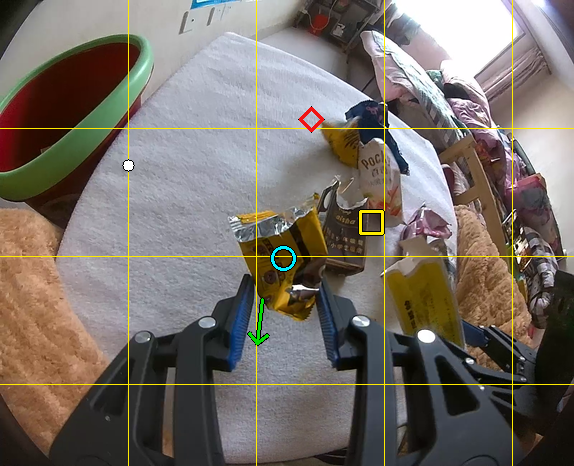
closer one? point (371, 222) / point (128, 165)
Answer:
Point (128, 165)
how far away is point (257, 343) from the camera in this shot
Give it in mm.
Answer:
Roughly 133 millimetres
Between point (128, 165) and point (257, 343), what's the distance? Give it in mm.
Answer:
Roughly 164 millimetres
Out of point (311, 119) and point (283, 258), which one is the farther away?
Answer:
Point (311, 119)
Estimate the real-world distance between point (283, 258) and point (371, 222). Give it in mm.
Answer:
Roughly 146 millimetres
